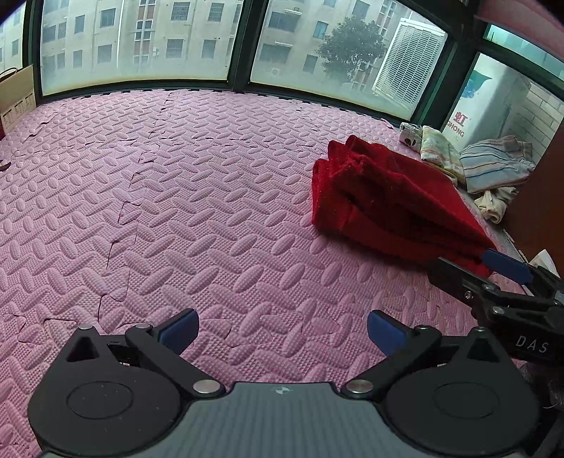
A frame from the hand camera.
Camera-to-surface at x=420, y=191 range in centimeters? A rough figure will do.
23
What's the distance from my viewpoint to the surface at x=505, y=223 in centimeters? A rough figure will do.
42
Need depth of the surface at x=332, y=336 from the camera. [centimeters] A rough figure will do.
19
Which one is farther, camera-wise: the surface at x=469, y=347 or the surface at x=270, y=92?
surface at x=270, y=92
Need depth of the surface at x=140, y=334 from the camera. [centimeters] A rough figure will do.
8
